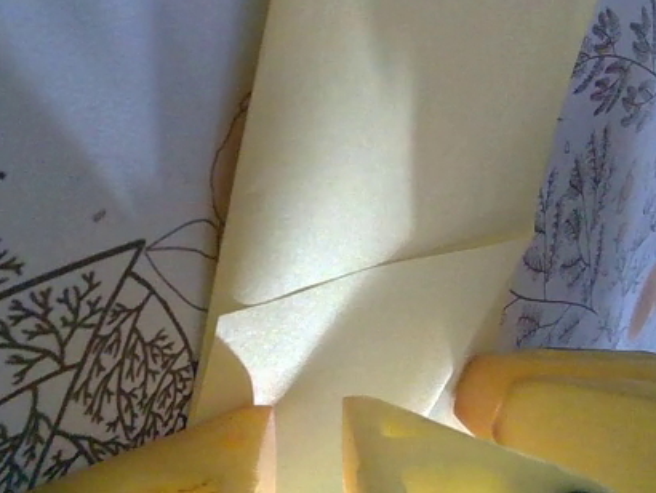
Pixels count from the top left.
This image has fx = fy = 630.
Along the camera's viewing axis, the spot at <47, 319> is 0.062 m out.
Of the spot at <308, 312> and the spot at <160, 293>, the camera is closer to the spot at <160, 293>.
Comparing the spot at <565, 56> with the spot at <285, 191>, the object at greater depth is the spot at <565, 56>.
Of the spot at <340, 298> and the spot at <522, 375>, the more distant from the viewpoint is the spot at <522, 375>.
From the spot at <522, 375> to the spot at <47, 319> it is 0.114 m.
